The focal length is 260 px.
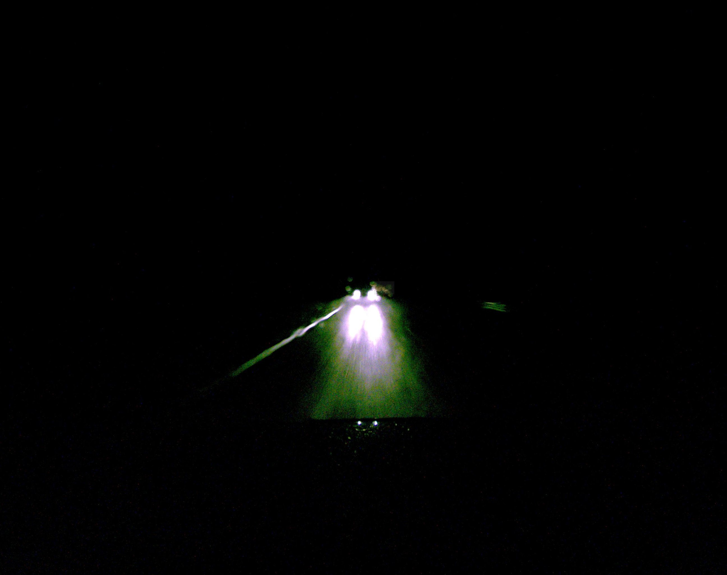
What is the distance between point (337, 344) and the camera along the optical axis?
300 inches

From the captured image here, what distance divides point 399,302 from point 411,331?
15.8m

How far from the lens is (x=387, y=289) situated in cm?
6511

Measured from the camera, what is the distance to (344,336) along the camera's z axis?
8.96 m

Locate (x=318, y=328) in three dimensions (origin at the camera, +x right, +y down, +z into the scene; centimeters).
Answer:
(-198, 162, 1079)

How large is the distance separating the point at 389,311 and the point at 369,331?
806 cm

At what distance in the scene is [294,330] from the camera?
31.1 ft

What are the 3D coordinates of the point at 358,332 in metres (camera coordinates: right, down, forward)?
(-0.22, 1.56, 9.52)

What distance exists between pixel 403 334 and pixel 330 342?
276 centimetres

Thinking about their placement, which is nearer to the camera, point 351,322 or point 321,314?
point 351,322

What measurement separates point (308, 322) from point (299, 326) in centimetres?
135

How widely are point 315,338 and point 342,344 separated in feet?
4.95

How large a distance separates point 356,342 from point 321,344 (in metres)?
1.06

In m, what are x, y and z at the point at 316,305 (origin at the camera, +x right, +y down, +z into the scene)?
(-3.53, 1.09, 18.47)

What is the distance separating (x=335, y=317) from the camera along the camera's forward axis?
1476 centimetres

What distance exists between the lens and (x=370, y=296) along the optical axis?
86.4 ft

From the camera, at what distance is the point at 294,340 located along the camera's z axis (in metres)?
8.28

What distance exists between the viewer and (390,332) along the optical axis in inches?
380

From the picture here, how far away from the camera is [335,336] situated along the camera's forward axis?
893 centimetres
